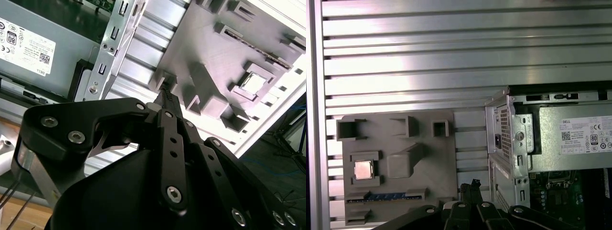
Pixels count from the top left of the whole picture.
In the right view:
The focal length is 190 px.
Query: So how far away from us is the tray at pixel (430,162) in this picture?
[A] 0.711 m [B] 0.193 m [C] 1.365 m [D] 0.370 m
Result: D
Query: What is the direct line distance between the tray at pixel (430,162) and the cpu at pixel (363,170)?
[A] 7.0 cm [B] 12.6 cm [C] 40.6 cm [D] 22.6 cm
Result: B
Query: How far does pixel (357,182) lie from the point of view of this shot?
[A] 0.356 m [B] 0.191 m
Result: A
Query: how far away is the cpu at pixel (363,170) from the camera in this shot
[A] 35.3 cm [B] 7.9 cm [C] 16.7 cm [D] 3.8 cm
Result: A
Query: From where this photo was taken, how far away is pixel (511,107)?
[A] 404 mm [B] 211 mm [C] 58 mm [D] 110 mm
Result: B
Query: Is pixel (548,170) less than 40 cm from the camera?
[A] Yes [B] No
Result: A
